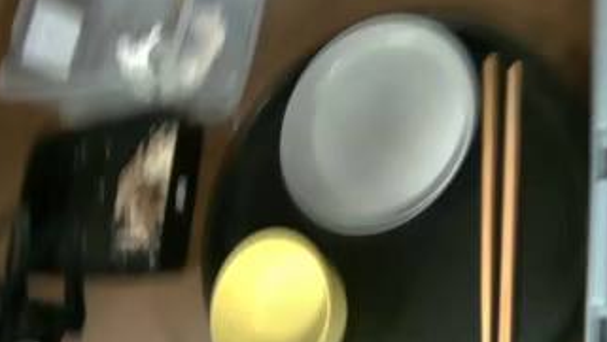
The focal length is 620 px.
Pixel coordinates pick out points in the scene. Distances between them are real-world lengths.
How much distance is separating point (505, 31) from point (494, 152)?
3.75 inches

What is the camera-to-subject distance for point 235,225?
0.604 metres

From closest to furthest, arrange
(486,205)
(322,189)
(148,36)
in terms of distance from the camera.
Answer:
(486,205)
(322,189)
(148,36)

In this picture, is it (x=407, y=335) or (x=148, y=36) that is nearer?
(x=407, y=335)

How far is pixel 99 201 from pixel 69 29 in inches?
9.89

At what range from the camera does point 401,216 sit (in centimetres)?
48.4

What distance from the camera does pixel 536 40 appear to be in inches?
18.67

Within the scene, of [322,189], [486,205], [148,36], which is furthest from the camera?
[148,36]

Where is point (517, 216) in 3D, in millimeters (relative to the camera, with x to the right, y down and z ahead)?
(157, 33, 441)

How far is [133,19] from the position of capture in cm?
80.8

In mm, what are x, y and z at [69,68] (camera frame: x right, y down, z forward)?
(-309, -136, 829)

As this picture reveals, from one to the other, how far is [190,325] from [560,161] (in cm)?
37.7

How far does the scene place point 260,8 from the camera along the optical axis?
66.7 cm

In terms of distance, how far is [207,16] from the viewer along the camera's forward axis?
0.604 metres

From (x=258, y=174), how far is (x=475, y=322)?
258 millimetres

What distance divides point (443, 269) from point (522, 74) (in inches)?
6.36

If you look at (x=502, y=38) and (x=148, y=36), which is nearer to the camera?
(x=502, y=38)

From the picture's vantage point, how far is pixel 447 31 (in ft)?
1.639

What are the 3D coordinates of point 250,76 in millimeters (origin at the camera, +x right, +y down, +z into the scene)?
(-55, -101, 656)

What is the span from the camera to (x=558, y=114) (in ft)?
1.439

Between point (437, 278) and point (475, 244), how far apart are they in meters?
0.039

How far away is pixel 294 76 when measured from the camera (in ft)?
1.964

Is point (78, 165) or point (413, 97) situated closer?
point (413, 97)
